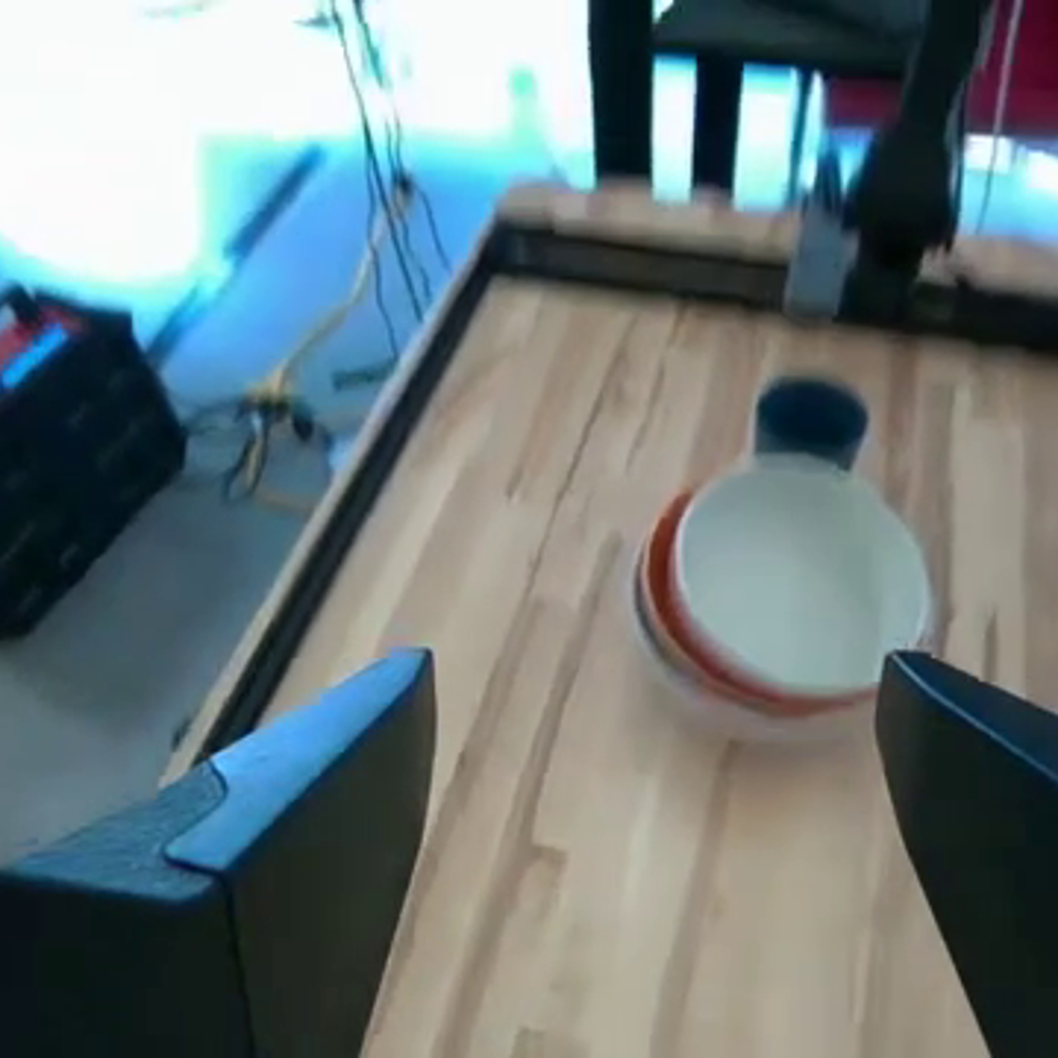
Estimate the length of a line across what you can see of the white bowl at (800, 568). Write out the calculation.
Actual span ≈ 14.8 cm
Opposite edges: (677, 577), (927, 577)
Apparent span = 927 - 677 = 250 px
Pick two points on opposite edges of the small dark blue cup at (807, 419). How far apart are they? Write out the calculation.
Actual span ≈ 7.2 cm
Opposite edges: (755, 410), (865, 429)
Apparent span = √((865 - 755)² + (429 - 410)²) = 112 px
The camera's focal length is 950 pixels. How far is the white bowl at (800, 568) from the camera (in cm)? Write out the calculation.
Depth = focal length × actual span / apparent span = 950 × 14.8 / 250 = 56.2 cm
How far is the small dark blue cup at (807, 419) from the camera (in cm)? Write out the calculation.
Depth = focal length × actual span / apparent span = 950 × 7.2 / 112 = 61.1 cm
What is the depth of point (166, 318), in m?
2.30
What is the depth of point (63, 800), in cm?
154.6
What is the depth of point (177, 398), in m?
2.12
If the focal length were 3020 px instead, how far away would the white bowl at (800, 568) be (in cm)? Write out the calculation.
Depth = focal length × actual span / apparent span = 3020 × 14.8 / 250 = 178.8 cm
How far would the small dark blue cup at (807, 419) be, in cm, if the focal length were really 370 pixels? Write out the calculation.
Depth = focal length × actual span / apparent span = 370 × 7.2 / 112 = 23.8 cm
